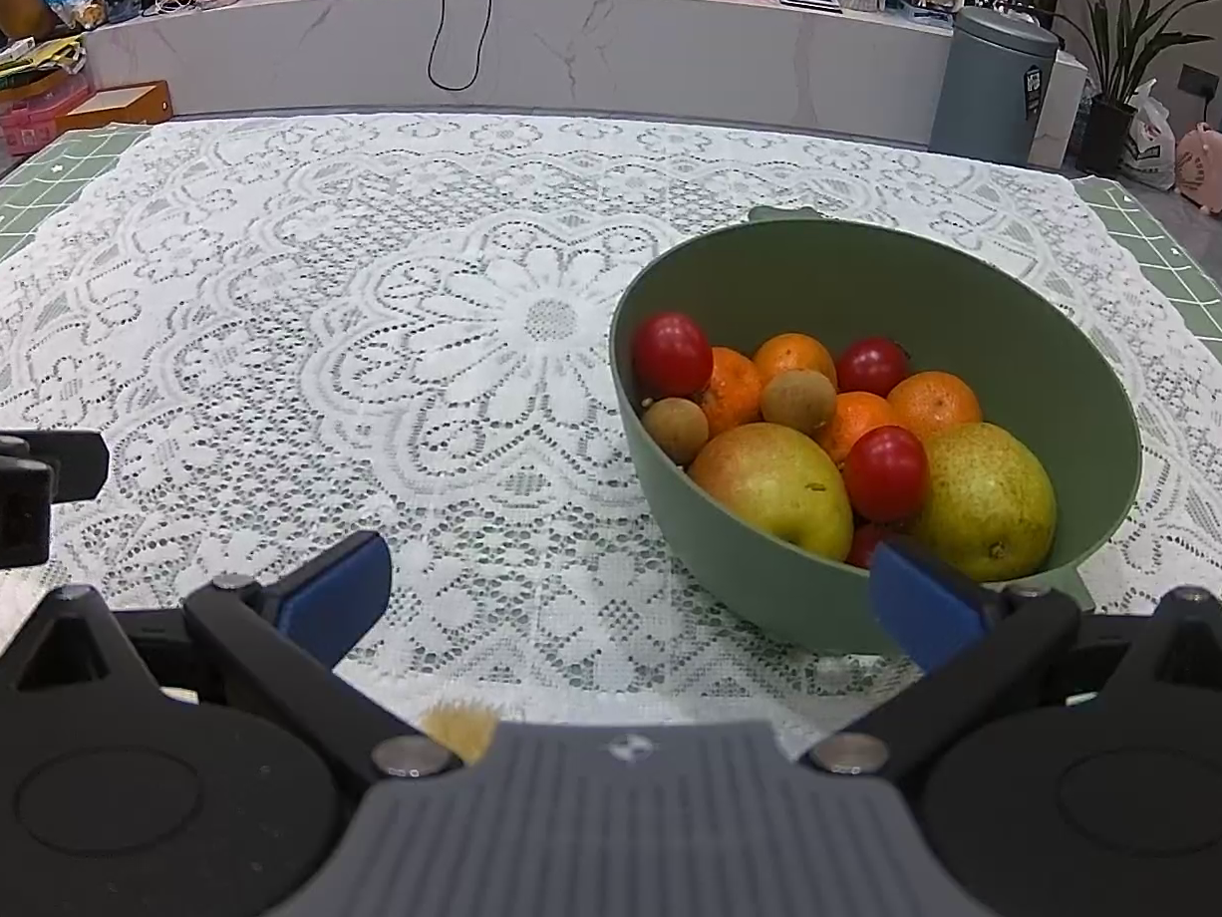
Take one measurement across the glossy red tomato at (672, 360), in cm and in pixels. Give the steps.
Actual size ≈ 3.0 cm
Edge pixels: (672, 312), (672, 396)
Size in the image = 396 − 312 = 84 px
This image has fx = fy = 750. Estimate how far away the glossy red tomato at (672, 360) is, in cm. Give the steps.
Depth = focal length × actual size / size in the image = 750 × 3.0 / 84 = 26.8 cm
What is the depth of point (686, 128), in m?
0.62
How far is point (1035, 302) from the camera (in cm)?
28.8
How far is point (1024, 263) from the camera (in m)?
0.48
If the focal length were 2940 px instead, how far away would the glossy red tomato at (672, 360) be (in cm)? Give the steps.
Depth = focal length × actual size / size in the image = 2940 × 3.0 / 84 = 105.0 cm
